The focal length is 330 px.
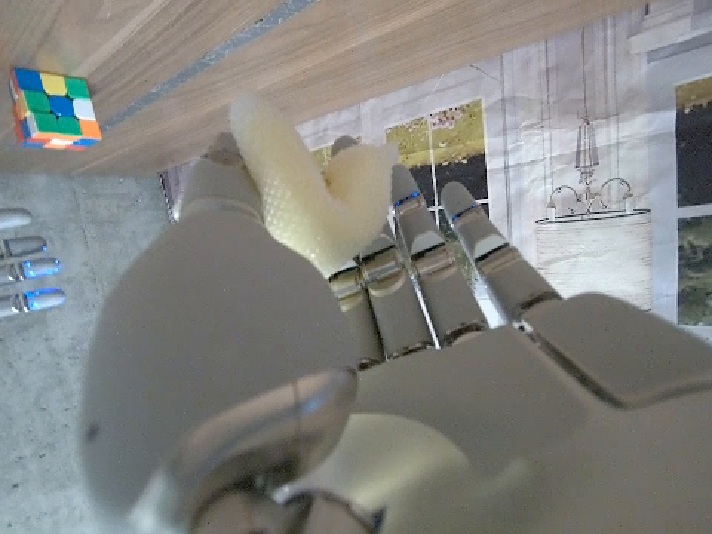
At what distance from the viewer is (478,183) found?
475 millimetres

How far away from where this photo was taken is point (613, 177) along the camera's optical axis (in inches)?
15.61

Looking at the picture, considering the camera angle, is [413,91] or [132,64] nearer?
[132,64]

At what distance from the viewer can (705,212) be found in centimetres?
36.1

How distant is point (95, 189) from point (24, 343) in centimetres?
35.5

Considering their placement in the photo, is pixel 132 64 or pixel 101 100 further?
pixel 101 100

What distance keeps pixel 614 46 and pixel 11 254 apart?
2.110 ft

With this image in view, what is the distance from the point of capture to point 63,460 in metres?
0.744

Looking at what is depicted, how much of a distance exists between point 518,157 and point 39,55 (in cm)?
52.2

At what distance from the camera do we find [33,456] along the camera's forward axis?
713 mm

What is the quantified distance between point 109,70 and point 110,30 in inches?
3.01

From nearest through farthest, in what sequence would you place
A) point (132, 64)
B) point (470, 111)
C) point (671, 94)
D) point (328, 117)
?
point (132, 64) < point (671, 94) < point (470, 111) < point (328, 117)

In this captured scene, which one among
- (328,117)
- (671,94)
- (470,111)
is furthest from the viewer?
(328,117)

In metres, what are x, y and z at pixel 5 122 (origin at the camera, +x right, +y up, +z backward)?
(-0.452, 0.171, -0.419)

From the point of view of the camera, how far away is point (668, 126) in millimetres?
370

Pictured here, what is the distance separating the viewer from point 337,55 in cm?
37.9

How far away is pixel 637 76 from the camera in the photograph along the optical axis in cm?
38.1

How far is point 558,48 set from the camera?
0.412 m

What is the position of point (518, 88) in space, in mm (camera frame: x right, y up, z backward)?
(208, 211, -434)

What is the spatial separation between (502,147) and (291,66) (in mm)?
288

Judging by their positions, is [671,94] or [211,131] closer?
[671,94]

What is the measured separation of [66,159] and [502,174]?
0.783 metres

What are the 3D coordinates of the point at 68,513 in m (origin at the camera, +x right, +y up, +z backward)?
(-0.674, -0.533, -0.748)
